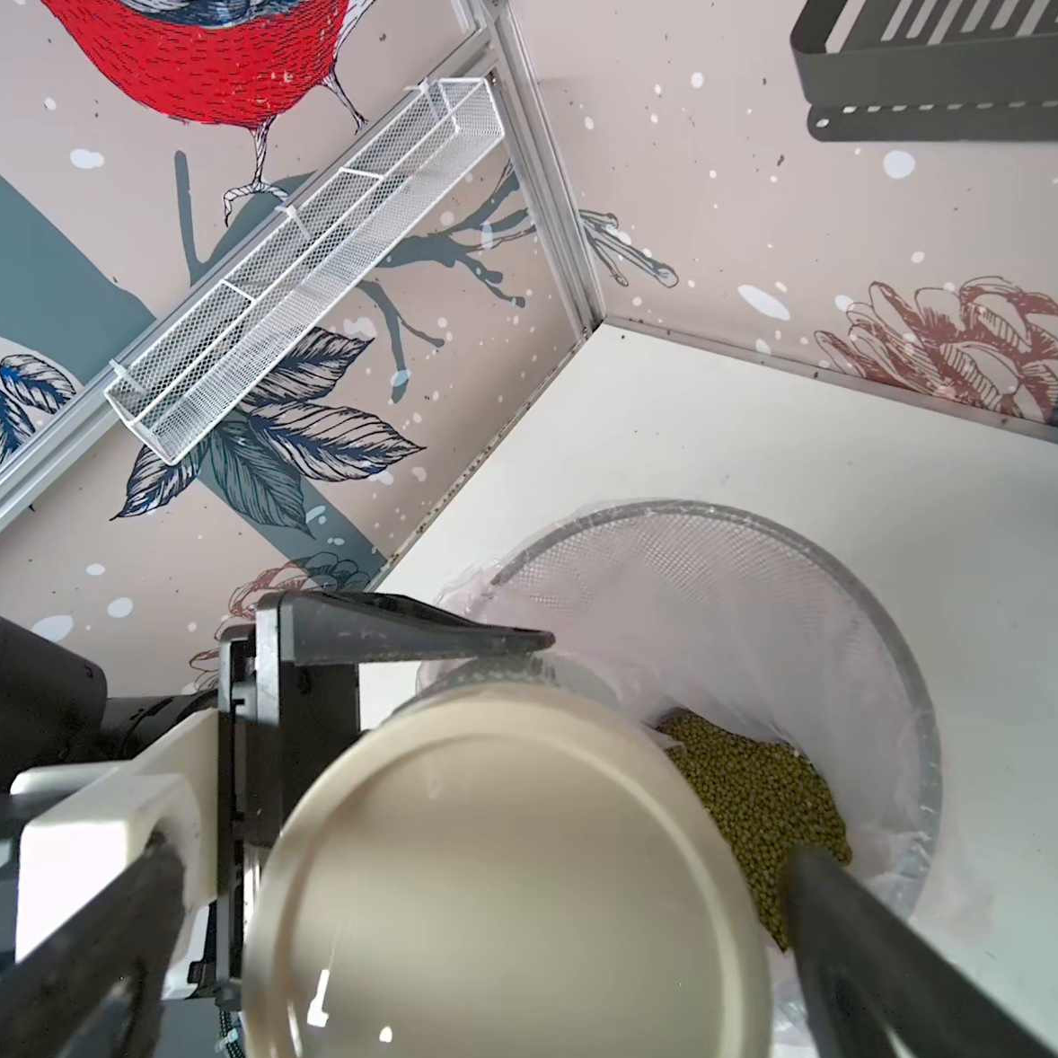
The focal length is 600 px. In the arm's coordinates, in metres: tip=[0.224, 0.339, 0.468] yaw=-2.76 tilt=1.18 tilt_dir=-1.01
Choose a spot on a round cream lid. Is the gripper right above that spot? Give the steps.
Round cream lid: pixel (505, 907)
Where the gripper would land: (479, 877)
Error right in the picture ≈ 0.004 m
Error up in the picture ≈ -0.004 m
Picture right, in the arm's axes = (cos(yaw), sin(yaw)) = (cos(-2.76), sin(-2.76)) = (-0.928, -0.372)
Picture up, in the arm's axes = (-sin(yaw), cos(yaw)) = (0.372, -0.928)
Move = error right × picture right + error up × picture up = 0.004 × (-0.928, -0.372) + (-0.004) × (0.372, -0.928) = (-0.005, 0.002) m
Target = tip + move = (0.224, 0.339) + (-0.005, 0.002) = (0.219, 0.341) m
Distance to move = √((-0.005)² + 0.002²) = 0.005 m
Lined up (within 0.02 m)? 0.005 < 0.02, so yes
